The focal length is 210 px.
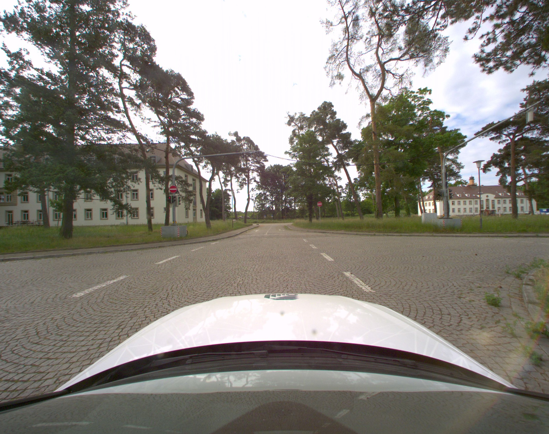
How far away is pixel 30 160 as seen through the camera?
13.3 m

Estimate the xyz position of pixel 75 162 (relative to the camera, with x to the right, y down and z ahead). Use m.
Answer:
(-14.16, -3.65, 14.31)

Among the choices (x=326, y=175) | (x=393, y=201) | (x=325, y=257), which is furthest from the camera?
(x=393, y=201)

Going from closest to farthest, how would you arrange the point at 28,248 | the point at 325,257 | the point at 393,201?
the point at 325,257
the point at 28,248
the point at 393,201

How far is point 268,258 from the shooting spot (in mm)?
7603

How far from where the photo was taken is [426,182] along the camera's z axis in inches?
2400

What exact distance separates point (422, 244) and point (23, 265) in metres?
16.8

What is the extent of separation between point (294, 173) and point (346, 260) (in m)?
24.6

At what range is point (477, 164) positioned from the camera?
15567mm

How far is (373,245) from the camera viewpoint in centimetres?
1055

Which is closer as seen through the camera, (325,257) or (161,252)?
(325,257)

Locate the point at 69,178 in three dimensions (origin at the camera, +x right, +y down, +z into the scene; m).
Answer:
(-11.29, -2.00, 11.12)

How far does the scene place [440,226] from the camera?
16.4 m

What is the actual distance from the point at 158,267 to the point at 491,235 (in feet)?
64.3

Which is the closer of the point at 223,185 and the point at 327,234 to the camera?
the point at 327,234

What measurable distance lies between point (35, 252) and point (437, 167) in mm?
64287

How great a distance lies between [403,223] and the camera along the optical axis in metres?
18.2

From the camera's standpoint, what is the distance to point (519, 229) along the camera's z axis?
1472cm

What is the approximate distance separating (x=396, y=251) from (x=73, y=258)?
14.0 m

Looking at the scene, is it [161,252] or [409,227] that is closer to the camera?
[161,252]

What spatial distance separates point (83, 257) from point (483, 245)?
18111 millimetres

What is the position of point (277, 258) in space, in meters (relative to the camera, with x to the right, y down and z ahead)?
(-0.04, 1.56, 7.57)

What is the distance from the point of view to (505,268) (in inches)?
223
